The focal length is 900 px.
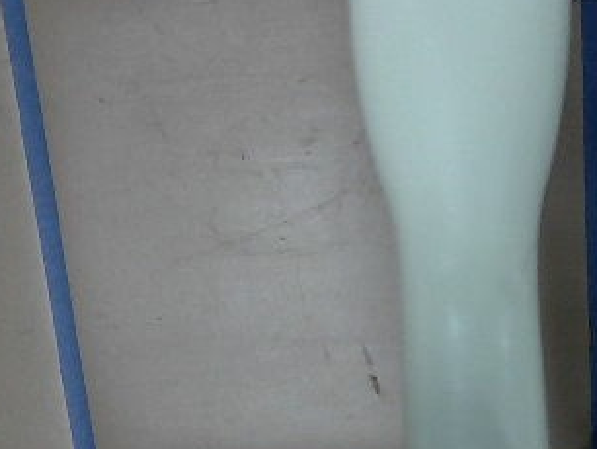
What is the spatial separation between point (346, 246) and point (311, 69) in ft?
0.258

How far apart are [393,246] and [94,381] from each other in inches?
6.03

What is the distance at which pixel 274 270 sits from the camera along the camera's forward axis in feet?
1.335

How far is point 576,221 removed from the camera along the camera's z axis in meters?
0.378

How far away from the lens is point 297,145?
0.391m

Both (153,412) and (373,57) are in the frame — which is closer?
(373,57)

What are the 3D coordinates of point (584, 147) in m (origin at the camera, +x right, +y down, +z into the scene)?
(0.120, -0.032, 0.369)

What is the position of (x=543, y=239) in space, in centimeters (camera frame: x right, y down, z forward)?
(10.6, 0.6, 38.3)

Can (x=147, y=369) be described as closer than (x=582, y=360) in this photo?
No

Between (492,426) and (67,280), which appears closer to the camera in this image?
(492,426)

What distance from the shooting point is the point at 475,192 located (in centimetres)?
14.4

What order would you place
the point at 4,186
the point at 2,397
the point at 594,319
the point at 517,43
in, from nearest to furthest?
the point at 517,43 → the point at 594,319 → the point at 4,186 → the point at 2,397

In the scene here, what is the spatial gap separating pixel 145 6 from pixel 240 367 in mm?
164

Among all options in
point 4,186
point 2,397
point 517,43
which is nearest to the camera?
point 517,43

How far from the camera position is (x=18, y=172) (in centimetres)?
41.5

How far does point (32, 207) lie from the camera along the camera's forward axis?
0.418 m

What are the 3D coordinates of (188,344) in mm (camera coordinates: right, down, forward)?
(-49, 54, 423)

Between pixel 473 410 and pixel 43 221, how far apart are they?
1.012 ft

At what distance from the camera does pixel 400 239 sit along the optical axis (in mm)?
155

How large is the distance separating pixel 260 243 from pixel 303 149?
47 millimetres

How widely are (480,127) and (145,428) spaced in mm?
329

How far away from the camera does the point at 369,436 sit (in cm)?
42.0

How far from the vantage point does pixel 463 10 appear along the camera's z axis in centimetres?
14.2
